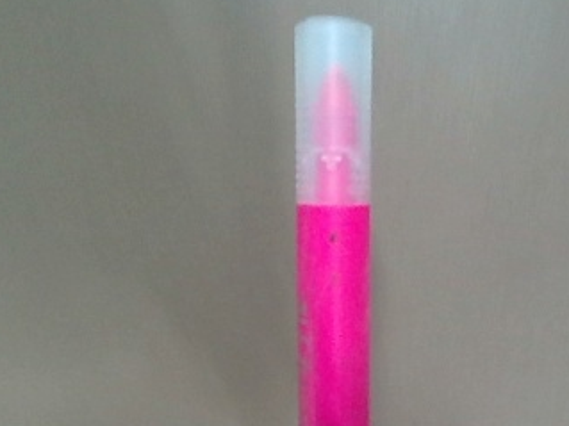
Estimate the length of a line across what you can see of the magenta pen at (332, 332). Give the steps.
Actual span ≈ 1.4 cm
Edges: (298, 332), (368, 332)
Span in the image = 368 - 298 = 70 px
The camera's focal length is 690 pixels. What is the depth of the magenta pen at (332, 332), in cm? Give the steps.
Depth = focal length · actual span / span in the image = 690 · 1.4 / 70 = 13.8 cm
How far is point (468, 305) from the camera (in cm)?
22.4
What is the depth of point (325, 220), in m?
0.130
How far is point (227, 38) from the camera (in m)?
0.218
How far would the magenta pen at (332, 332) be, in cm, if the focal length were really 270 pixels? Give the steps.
Depth = focal length · actual span / span in the image = 270 · 1.4 / 70 = 5.4 cm
